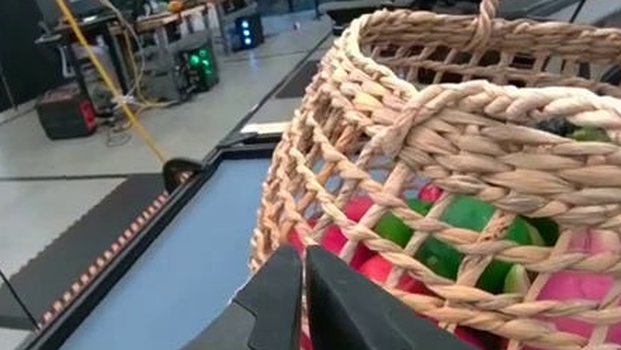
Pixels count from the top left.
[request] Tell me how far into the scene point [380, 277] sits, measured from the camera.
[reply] The depth is 0.22 m.
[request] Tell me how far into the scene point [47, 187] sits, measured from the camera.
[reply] It's 3.15 m away.
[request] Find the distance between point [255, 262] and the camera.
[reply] Somewhere near 0.31 m.
